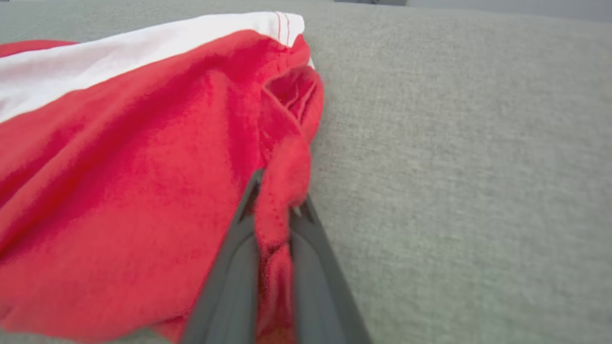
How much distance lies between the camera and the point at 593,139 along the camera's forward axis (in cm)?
13.0

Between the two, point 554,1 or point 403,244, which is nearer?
point 403,244

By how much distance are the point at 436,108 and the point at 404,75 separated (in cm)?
2.8

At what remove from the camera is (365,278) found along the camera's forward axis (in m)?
0.102

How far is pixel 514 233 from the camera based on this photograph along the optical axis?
109 millimetres

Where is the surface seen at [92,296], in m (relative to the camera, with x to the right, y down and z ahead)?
(-0.071, 0.042, 0.093)

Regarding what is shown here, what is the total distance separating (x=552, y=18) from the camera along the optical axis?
0.635 ft

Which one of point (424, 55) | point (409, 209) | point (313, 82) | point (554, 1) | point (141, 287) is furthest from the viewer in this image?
point (554, 1)

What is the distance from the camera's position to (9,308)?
0.093 m

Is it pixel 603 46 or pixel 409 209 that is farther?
pixel 603 46

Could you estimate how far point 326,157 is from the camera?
0.426 ft

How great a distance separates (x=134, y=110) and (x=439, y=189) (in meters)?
0.132

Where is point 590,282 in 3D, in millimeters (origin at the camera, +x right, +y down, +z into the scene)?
(89, 35, 99)

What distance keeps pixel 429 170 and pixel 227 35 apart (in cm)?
11.4

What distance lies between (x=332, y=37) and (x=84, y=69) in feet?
0.481

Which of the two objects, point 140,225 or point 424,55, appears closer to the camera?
point 140,225

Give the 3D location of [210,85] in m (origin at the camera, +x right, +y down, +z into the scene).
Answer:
(-0.046, -0.041, 0.138)

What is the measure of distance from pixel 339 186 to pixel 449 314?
5.5cm

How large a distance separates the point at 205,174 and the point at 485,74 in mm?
147

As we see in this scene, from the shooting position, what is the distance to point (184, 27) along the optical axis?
163mm

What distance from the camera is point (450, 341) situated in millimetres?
92

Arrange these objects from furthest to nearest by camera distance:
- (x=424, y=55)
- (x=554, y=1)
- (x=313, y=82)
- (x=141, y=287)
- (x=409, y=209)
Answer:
(x=554, y=1) > (x=424, y=55) > (x=313, y=82) > (x=409, y=209) > (x=141, y=287)

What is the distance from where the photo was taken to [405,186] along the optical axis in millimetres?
121
